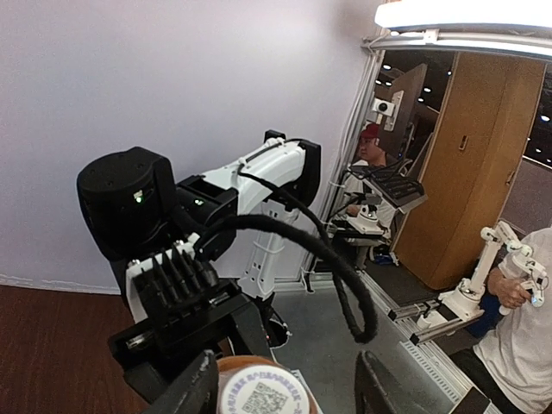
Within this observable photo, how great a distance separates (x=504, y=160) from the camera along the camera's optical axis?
6.894 feet

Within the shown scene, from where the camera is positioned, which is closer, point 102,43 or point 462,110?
point 102,43

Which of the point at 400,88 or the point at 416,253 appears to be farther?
the point at 416,253

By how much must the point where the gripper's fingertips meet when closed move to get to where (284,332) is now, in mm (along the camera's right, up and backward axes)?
(0, -232, -581)

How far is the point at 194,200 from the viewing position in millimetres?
279

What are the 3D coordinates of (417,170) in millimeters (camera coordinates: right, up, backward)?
(1421, 483, -2834)

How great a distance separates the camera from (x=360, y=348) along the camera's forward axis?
0.675m

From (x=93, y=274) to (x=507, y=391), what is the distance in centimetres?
128.0

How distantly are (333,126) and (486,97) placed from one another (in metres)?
2.314

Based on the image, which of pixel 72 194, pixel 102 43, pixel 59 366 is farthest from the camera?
pixel 72 194

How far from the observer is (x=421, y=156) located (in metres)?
2.781

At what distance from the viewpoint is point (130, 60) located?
1.594 ft

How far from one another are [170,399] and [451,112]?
3079 millimetres

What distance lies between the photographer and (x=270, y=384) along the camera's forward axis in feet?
0.268

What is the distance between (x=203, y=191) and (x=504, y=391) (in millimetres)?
1041

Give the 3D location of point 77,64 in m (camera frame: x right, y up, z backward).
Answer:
(-0.428, 0.315, -0.442)

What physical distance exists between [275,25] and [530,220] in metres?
3.148

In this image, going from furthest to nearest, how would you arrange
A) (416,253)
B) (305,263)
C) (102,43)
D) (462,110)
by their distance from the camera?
(416,253), (462,110), (305,263), (102,43)

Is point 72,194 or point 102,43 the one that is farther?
point 72,194

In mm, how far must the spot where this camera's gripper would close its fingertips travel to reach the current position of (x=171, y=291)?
55

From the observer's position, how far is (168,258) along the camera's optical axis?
0.394ft

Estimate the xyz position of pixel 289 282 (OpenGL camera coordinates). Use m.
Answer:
(0.017, -0.204, -0.876)

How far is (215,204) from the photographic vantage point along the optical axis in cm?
27.8

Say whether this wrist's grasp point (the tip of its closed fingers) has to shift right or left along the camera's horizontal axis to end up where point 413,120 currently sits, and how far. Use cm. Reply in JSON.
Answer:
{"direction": "right", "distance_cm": 27.5}

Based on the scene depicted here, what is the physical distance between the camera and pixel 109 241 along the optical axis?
0.606 feet

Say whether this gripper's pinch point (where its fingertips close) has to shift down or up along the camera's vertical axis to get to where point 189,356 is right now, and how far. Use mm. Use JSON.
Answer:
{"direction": "down", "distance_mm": 40}

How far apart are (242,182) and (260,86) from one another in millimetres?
385
